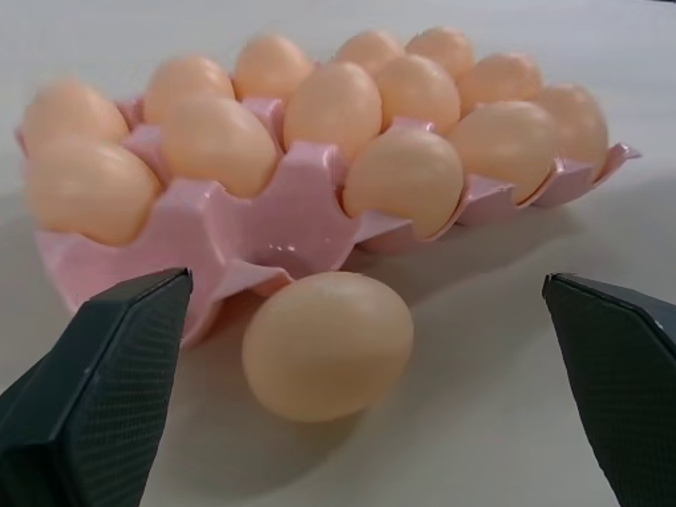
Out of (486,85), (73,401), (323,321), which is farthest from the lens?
(486,85)

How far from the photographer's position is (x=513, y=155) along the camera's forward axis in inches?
7.27

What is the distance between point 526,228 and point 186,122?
14.4 cm

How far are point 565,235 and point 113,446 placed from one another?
0.664ft

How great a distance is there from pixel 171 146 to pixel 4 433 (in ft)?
0.427

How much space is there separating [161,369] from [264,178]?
10.7 centimetres

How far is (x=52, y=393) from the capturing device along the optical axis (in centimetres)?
6.1

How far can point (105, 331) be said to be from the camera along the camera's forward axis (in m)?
0.069

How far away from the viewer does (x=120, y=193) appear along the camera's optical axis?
162 mm

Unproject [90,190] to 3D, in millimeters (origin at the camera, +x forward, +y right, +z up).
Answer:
(158, -75, 19)

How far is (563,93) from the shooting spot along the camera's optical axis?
0.207m

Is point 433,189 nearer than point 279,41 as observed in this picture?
Yes

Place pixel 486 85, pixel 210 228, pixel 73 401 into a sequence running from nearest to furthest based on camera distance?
pixel 73 401, pixel 210 228, pixel 486 85

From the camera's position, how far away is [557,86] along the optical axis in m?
0.210

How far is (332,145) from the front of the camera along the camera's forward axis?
0.609 feet

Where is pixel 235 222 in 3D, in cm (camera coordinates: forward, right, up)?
(17.4, -3.4, 1.0)

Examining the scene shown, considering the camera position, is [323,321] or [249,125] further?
[249,125]

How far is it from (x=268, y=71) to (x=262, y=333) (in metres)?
0.139

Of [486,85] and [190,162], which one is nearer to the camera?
[190,162]

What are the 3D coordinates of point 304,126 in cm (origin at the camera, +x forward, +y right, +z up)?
(19.1, -1.2, 4.6)

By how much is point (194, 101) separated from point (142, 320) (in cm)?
12.0

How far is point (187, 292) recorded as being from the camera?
102 millimetres

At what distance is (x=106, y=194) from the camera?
0.160 meters
